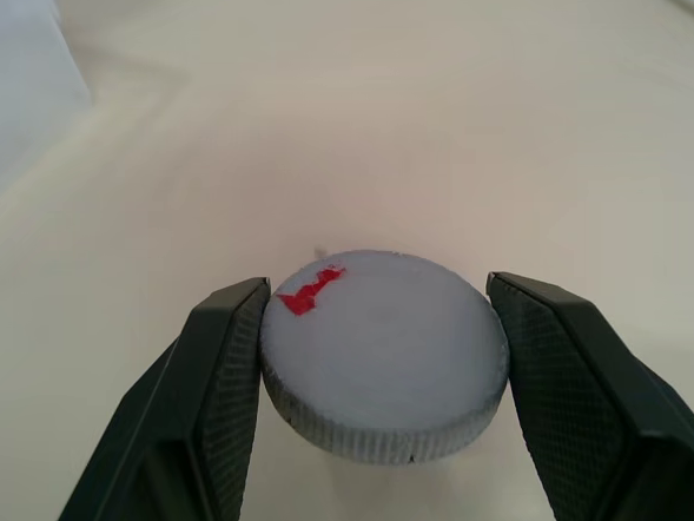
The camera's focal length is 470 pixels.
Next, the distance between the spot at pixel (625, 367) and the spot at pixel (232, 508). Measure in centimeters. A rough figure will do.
6

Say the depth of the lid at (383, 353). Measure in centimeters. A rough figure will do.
8

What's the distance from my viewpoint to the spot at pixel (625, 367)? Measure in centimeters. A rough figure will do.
6

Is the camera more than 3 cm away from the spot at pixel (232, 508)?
Yes.

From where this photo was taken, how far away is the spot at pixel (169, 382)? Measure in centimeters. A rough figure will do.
6

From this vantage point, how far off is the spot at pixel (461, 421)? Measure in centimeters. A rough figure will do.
7

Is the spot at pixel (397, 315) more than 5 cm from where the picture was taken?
Yes.

